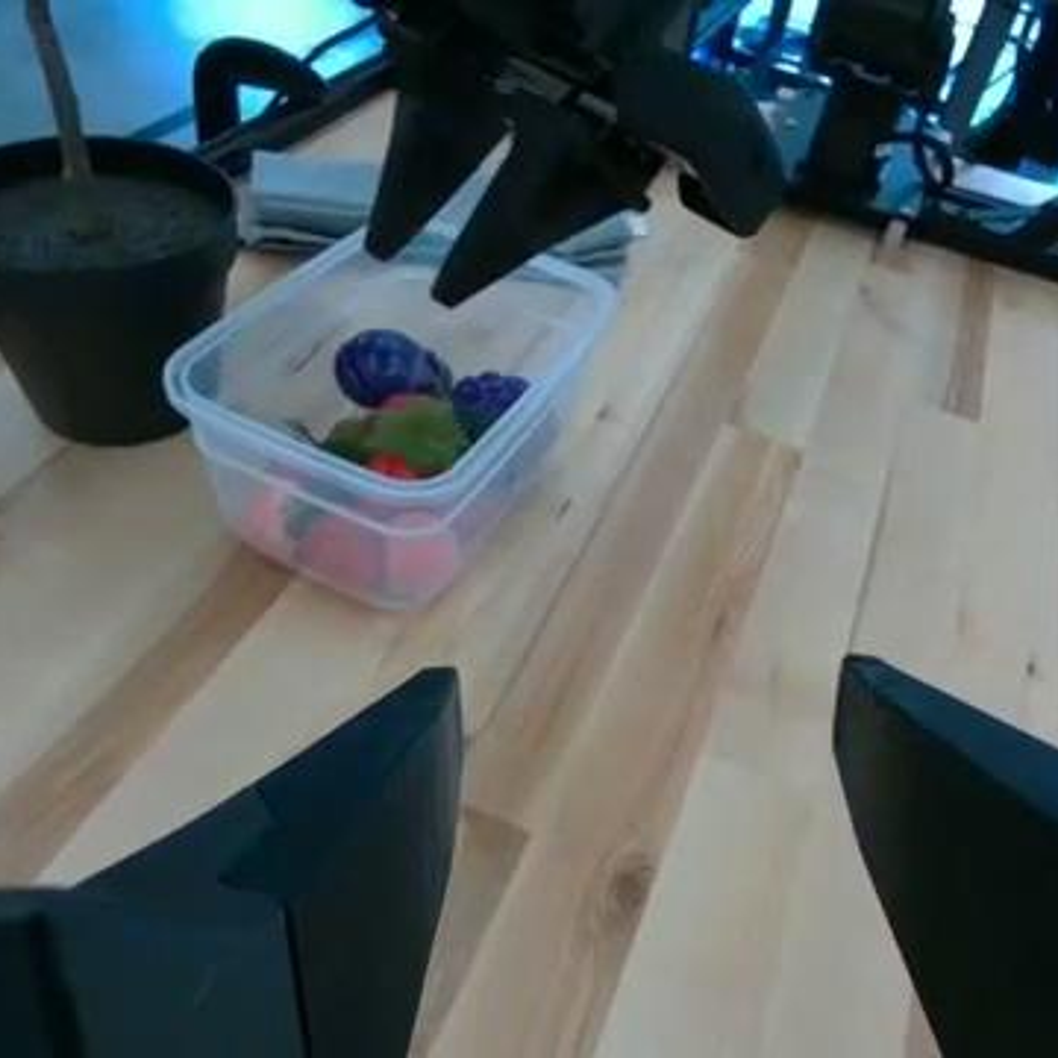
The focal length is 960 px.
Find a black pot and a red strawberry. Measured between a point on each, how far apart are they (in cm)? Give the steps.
Black pot: at (86, 324), depth ≈ 37.2 cm
Red strawberry: at (342, 548), depth ≈ 35.2 cm
Difference in the image plane ≈ 13.7 cm
Depth difference = 37.2 - 35.2 = 2.0 cm
Total distance = √(difference in the image plane² + depth difference²) = √(13.7² + 2.0²) = 13.8 cm
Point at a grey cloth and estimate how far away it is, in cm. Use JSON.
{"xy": [307, 195], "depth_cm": 56.4}
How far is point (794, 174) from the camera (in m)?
0.70
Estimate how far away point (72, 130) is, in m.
0.37
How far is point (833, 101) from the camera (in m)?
0.68
